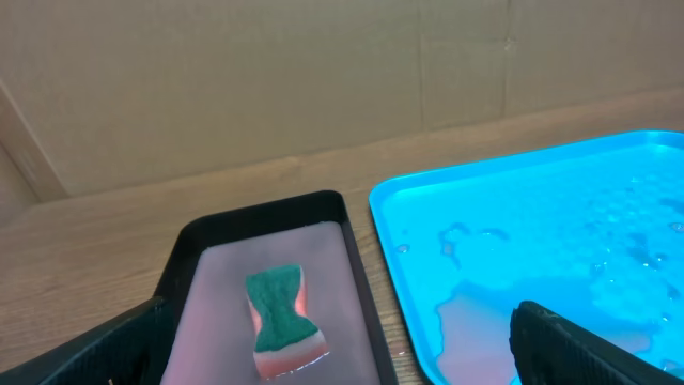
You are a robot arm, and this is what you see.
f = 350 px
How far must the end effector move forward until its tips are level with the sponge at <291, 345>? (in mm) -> 107 millimeters
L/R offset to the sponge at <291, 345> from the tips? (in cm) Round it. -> 4 centimeters left
